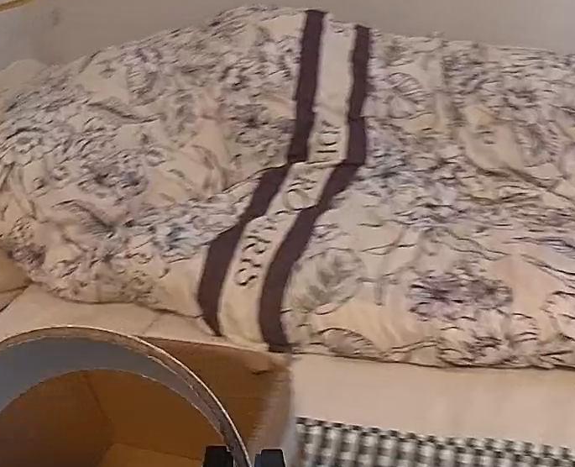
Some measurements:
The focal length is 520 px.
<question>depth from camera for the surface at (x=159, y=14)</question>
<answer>The surface at (x=159, y=14) sits about 135.9 cm away.</answer>
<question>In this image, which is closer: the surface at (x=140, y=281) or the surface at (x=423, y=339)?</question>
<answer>The surface at (x=423, y=339).</answer>
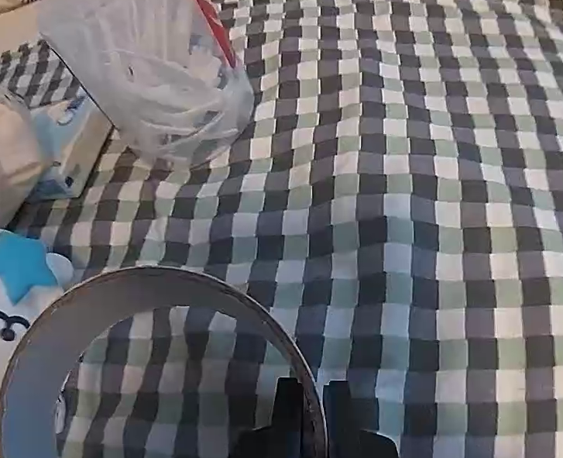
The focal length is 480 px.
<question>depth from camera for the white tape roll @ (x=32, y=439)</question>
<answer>The white tape roll @ (x=32, y=439) sits about 11.2 cm away.</answer>
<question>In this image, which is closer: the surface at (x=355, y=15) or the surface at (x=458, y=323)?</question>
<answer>The surface at (x=458, y=323).</answer>
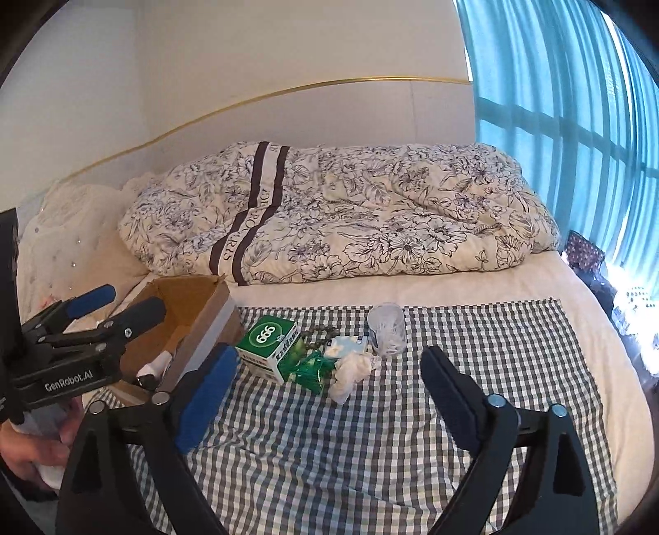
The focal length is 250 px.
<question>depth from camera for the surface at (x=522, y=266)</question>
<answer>The surface at (x=522, y=266) sits about 53.9 cm away.</answer>
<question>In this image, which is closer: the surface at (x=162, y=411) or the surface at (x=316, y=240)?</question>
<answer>The surface at (x=162, y=411).</answer>
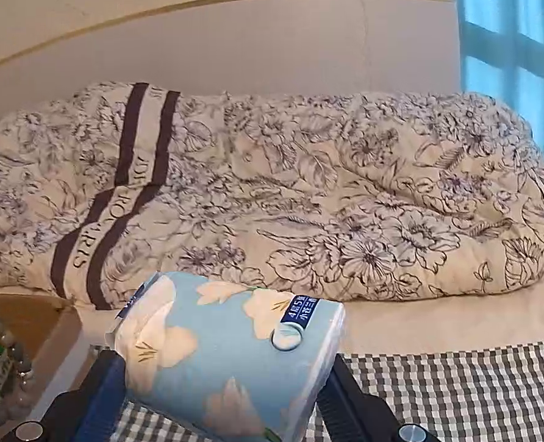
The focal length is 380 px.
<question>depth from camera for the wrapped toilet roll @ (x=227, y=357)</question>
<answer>The wrapped toilet roll @ (x=227, y=357) sits about 10.0 cm away.</answer>
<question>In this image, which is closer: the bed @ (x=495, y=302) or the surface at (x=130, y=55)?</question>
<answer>The bed @ (x=495, y=302).</answer>
